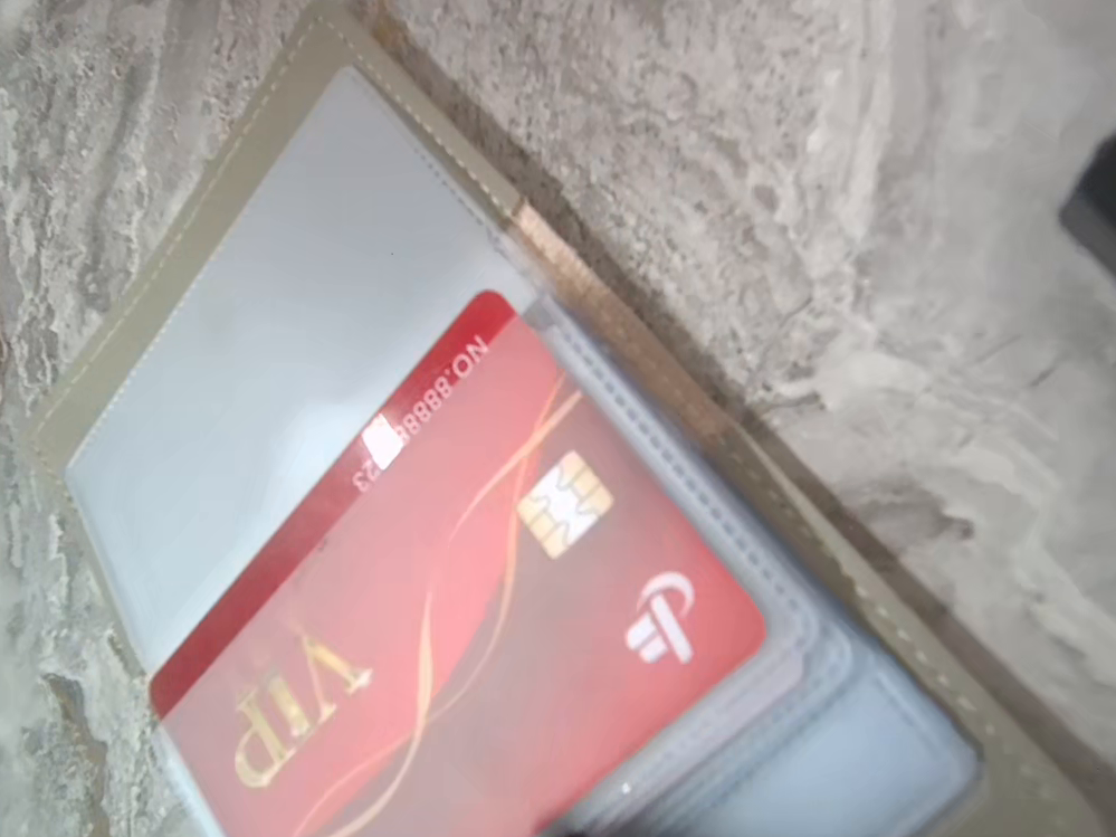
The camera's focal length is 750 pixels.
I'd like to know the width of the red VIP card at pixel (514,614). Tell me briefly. Around 4.9 cm across.
